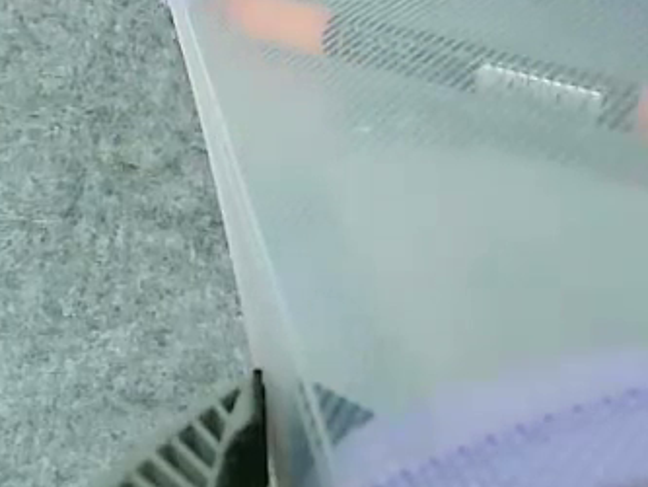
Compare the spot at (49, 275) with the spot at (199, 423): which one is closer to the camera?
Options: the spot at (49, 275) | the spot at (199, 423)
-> the spot at (199, 423)
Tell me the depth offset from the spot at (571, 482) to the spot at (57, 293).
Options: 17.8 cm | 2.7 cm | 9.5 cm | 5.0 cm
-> 17.8 cm
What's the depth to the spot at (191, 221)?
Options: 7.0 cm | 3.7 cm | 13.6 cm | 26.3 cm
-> 26.3 cm
